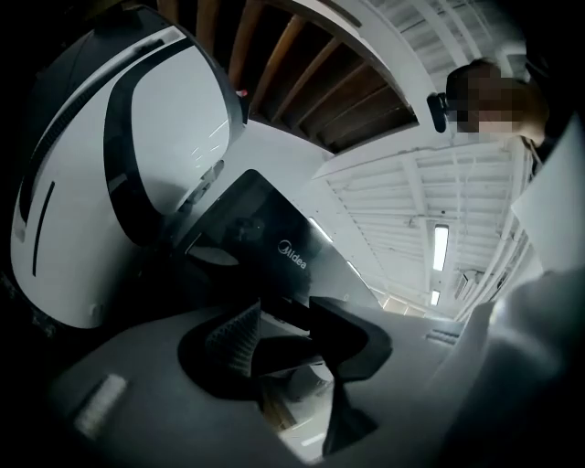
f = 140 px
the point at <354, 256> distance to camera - 17.8 ft
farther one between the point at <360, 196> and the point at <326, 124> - the point at <360, 196>
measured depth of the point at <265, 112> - 4.5 ft
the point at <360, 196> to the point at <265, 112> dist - 7.8 ft
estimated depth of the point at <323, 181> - 10.0 ft
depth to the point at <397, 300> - 16.0 ft
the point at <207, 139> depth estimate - 0.9 ft
